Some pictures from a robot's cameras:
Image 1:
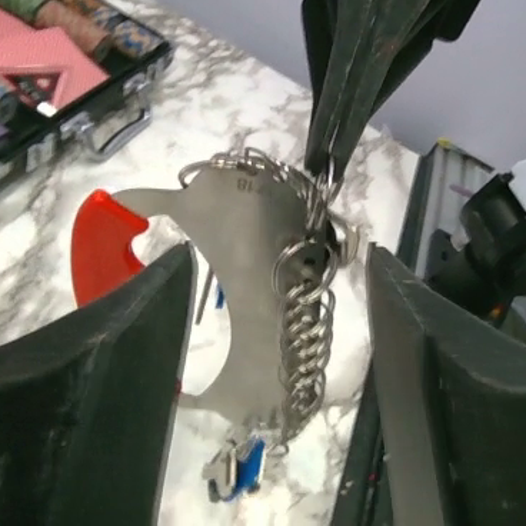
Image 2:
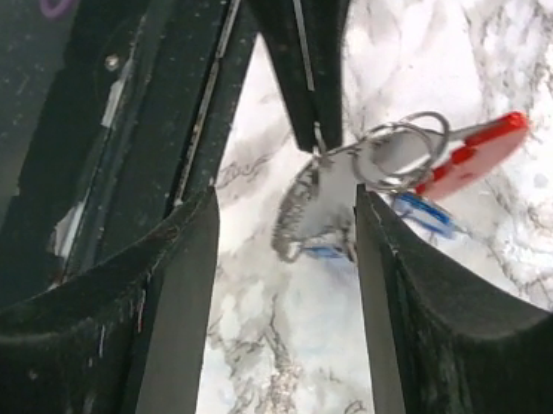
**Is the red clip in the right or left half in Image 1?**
left

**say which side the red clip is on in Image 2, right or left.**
right

